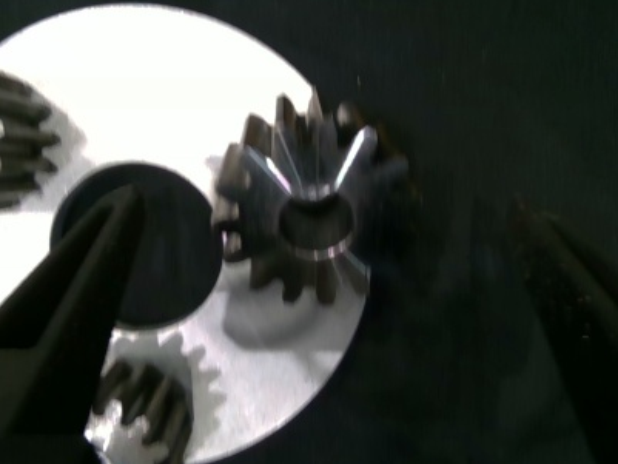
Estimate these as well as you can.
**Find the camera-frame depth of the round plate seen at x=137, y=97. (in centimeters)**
14.0 cm.

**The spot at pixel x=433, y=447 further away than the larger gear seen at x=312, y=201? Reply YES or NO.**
YES.

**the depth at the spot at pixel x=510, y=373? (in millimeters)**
164 mm.

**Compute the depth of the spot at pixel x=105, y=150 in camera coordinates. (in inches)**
5.5 in.

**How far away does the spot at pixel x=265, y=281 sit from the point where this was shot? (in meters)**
0.114 m.

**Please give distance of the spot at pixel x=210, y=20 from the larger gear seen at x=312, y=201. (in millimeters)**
66 mm.

